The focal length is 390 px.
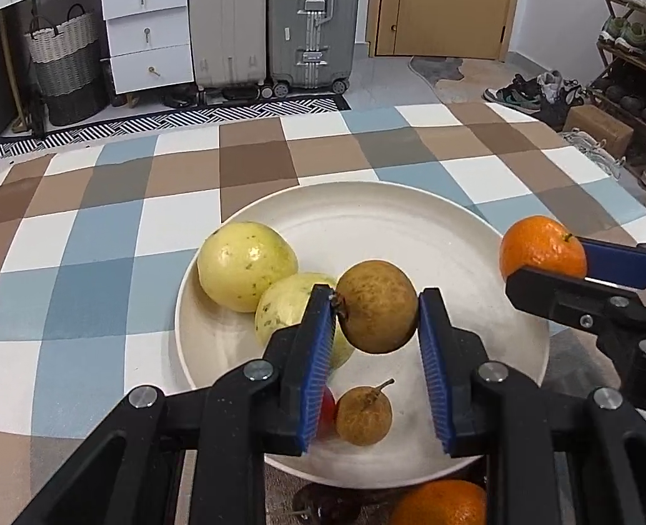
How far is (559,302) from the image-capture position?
0.436ft

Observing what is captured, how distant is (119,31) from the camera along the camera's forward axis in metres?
1.400

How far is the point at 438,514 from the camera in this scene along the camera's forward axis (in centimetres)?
14.7

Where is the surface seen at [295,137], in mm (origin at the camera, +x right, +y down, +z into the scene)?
(-36, -153, 458)

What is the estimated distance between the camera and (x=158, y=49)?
1505 millimetres

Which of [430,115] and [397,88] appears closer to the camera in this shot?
[430,115]

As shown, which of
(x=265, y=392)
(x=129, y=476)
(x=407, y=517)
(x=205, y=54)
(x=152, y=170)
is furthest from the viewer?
(x=205, y=54)

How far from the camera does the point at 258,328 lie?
21.6 centimetres

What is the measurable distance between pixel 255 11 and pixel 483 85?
4.834 ft

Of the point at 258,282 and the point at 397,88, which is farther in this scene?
the point at 397,88

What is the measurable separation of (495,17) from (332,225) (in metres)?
2.762

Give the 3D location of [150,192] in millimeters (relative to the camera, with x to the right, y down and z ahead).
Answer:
(-187, -68, 380)

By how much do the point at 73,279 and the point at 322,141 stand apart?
323 mm

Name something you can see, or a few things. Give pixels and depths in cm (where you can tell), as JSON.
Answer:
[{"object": "small red fruit", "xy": [327, 411]}, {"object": "checked tablecloth", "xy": [74, 244], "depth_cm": 32.4}, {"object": "dark fruit", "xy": [327, 510], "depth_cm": 16.6}, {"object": "white plate", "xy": [387, 213], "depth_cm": 33.6}, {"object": "brown longan", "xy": [377, 316], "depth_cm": 12.3}]

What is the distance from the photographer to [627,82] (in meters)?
1.373

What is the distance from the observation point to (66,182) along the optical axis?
15.30 inches

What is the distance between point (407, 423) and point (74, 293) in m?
0.283

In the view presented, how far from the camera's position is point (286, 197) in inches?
12.77
